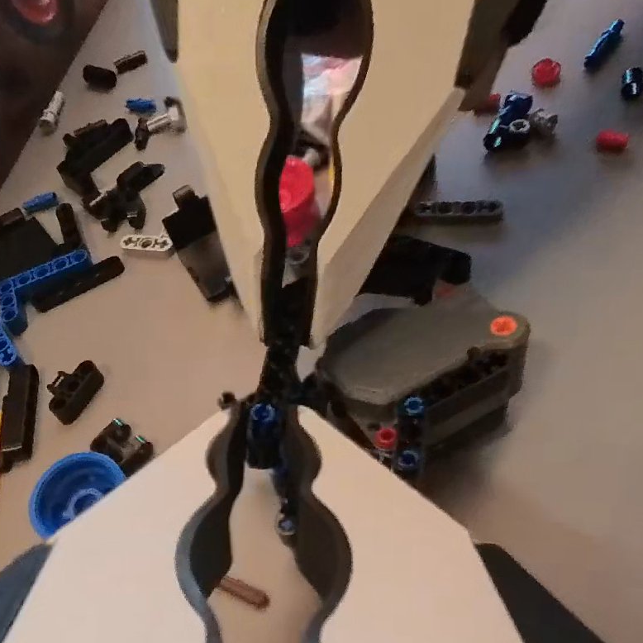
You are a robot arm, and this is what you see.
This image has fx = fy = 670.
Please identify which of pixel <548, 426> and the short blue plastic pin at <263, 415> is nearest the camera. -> The short blue plastic pin at <263, 415>
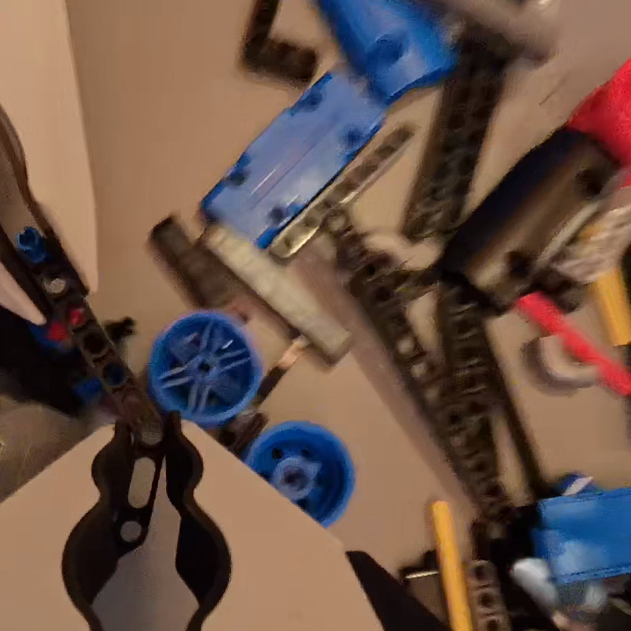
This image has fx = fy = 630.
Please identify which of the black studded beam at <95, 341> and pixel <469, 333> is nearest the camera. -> The black studded beam at <95, 341>
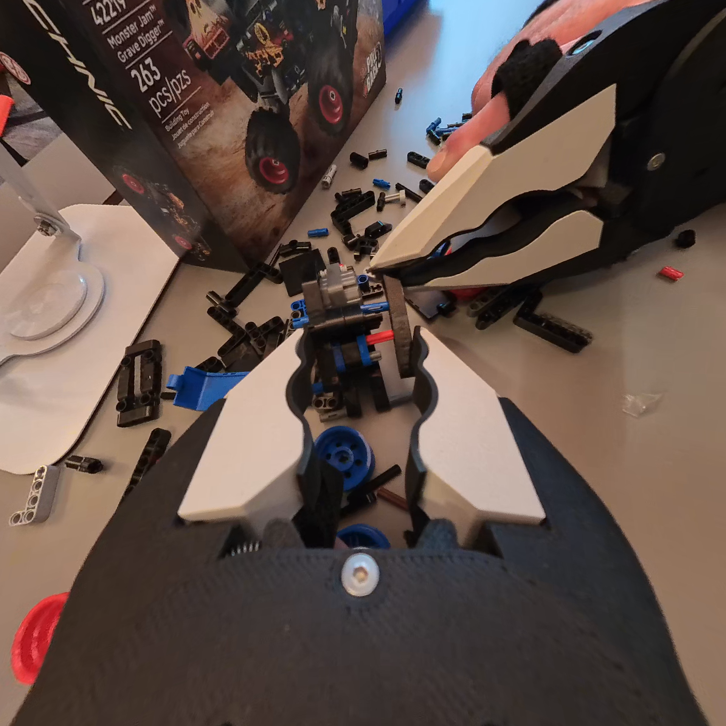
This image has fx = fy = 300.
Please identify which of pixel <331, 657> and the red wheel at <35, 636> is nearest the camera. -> Pixel <331, 657>
